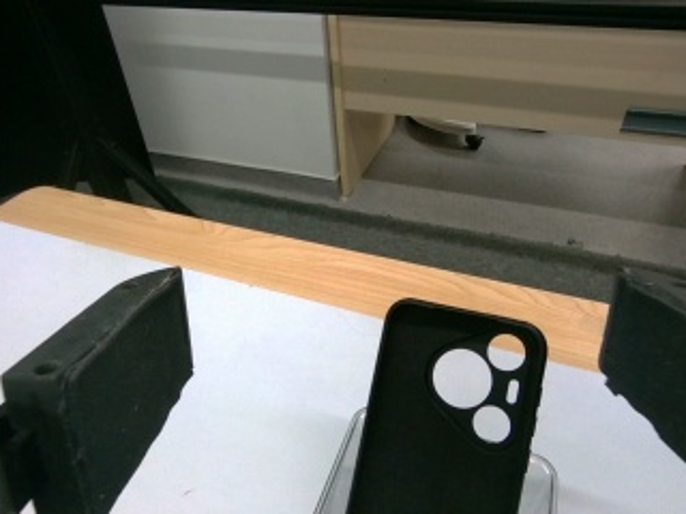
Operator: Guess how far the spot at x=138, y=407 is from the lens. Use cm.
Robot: Approx. 7.7 centimetres.
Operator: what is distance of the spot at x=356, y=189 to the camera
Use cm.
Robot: Approx. 170.8 centimetres.
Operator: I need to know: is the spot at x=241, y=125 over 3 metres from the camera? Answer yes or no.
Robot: No.
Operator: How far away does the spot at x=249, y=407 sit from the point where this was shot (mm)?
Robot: Approx. 330 millimetres.
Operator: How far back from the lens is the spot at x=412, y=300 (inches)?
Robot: Approx. 9.1 inches.
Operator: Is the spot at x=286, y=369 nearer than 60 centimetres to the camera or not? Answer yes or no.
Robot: Yes.
